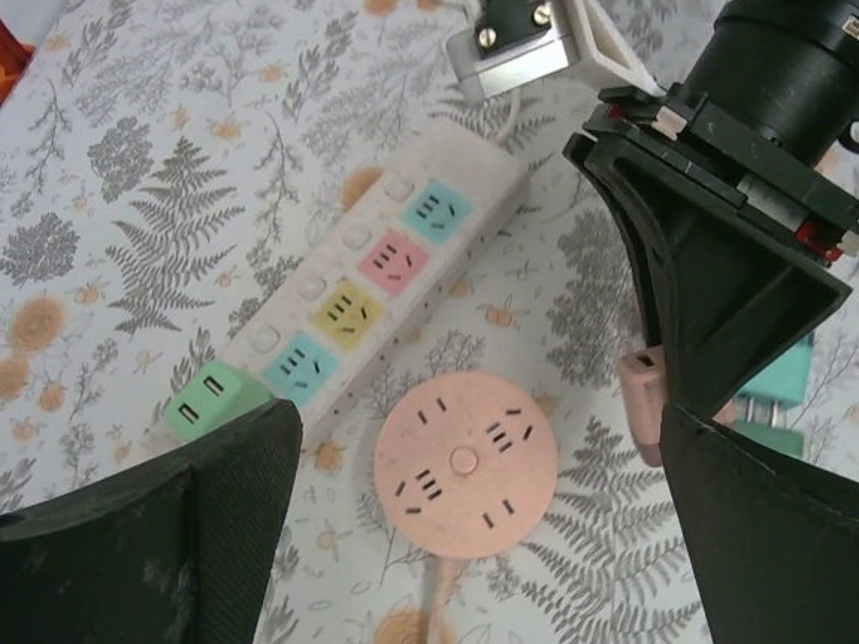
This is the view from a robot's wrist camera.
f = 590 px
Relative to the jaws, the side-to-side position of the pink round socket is 0.2 inches left.
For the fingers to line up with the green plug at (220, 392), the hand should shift 5.1 inches left.
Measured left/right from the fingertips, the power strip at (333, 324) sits 3.4 inches left.
